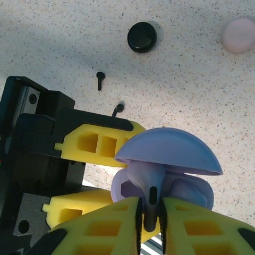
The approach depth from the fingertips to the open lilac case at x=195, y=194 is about 7 millimeters.
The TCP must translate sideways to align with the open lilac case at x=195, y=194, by 21 millimeters right.
